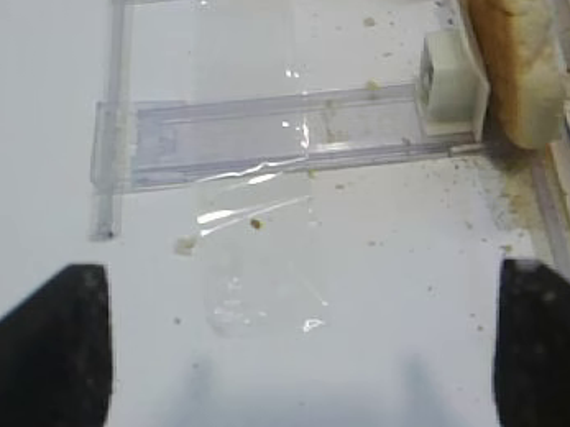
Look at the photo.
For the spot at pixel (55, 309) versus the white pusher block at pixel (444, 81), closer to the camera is the spot at pixel (55, 309).
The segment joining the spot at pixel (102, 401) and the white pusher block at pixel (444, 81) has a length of 20.1 centimetres.
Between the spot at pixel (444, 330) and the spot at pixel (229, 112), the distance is 12.4 centimetres.
